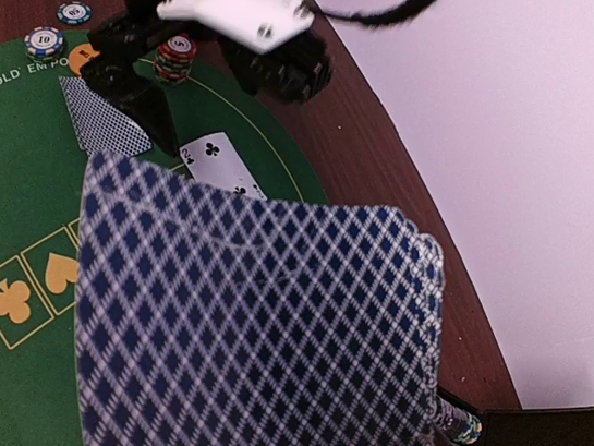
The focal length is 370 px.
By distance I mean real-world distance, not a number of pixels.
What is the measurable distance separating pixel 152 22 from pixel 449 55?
470 millimetres

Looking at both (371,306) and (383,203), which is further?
(383,203)

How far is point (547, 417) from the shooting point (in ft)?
1.08

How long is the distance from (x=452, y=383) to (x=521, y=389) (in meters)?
0.21

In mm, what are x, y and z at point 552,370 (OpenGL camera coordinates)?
(411, -238, -466)

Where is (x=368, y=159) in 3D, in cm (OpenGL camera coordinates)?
(9.9, 8.8, -50.2)

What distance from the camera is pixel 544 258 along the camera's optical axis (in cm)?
45.4

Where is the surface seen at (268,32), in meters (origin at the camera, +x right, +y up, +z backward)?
(-0.013, 0.083, -0.146)

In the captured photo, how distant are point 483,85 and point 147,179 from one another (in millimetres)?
542

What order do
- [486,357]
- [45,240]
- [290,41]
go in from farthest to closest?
[486,357]
[45,240]
[290,41]

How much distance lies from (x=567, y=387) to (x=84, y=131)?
73.2 cm

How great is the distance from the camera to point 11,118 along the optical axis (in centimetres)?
24.8

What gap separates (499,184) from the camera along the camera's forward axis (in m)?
0.48

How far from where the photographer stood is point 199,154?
34.1cm

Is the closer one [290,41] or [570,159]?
[290,41]

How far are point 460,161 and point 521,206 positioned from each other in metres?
0.12

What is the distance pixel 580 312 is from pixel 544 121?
0.28m

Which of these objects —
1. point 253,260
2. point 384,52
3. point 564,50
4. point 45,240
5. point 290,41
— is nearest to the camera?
point 253,260

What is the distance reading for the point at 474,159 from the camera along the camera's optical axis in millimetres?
504

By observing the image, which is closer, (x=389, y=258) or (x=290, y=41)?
(x=389, y=258)

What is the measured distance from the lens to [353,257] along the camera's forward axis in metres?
0.07

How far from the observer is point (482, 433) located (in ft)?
1.19

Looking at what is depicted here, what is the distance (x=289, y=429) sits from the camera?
5.5 cm
